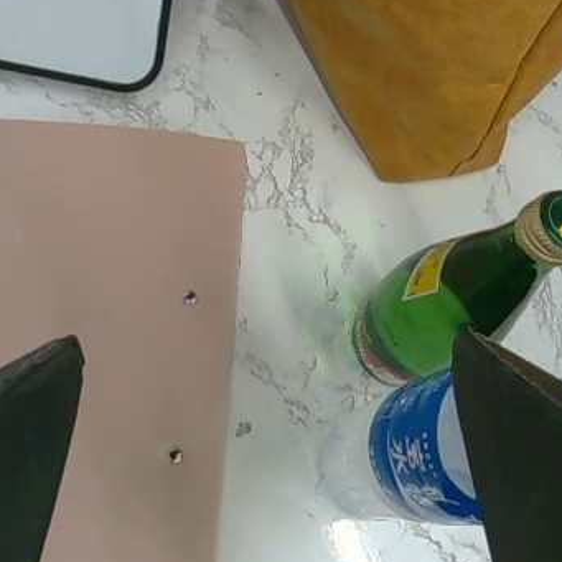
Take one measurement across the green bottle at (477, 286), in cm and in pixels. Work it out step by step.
Physical span ≈ 5.0 cm
Edges: (450, 239), (503, 332)
Apparent span = √((503 − 450)² + (332 − 239)²) = 107 px
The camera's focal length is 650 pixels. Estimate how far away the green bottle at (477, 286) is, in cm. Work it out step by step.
Distance from the camera = focal length × physical span / apparent span = 650 × 5.0 / 107 = 30.4 cm
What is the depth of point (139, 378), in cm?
35.4
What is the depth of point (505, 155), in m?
0.489
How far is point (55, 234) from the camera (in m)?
0.379
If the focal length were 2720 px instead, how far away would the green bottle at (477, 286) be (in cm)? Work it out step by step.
Distance from the camera = focal length × physical span / apparent span = 2720 × 5.0 / 107 = 127.1 cm
